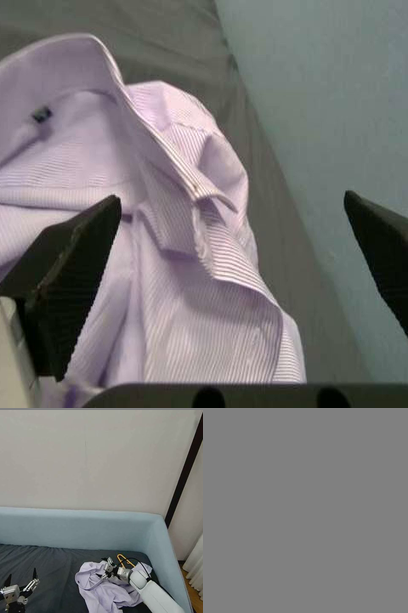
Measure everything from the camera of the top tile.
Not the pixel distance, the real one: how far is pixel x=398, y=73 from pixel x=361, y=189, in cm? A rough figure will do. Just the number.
12
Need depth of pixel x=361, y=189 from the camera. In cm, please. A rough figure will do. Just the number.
39
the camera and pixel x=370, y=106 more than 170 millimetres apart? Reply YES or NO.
YES
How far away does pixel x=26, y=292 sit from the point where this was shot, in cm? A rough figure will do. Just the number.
7
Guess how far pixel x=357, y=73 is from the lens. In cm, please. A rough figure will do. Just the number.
39
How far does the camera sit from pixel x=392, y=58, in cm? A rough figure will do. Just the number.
36
